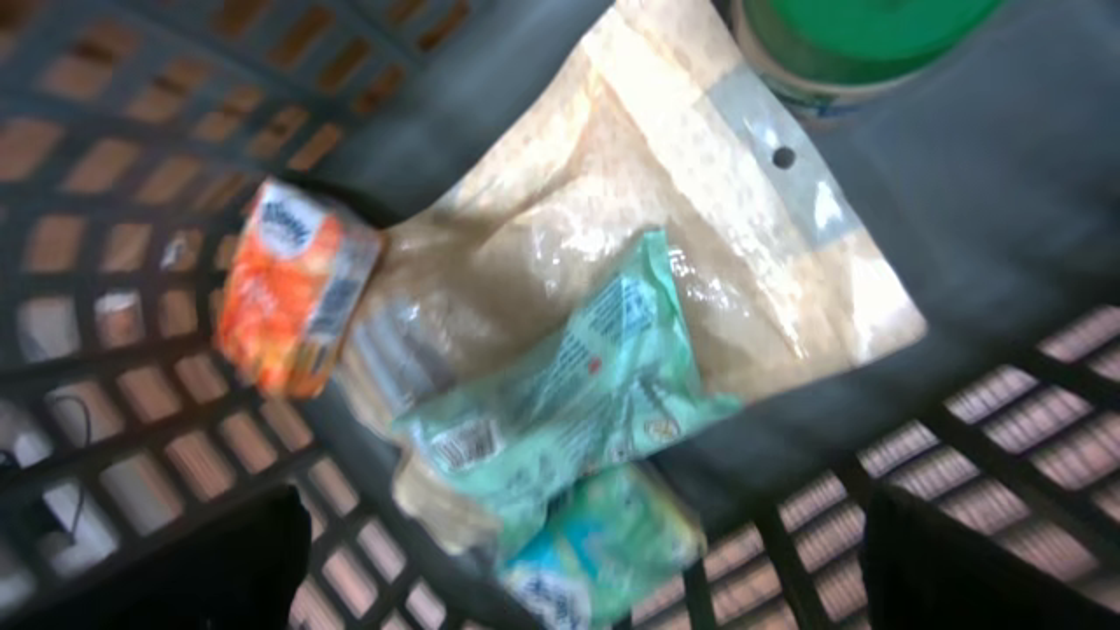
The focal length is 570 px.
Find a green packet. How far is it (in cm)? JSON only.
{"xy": [597, 399], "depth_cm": 20.1}
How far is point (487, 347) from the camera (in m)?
0.23
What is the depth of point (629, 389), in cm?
20.0
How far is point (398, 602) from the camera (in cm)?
24.2
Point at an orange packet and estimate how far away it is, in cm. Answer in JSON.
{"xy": [305, 259], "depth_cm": 21.5}
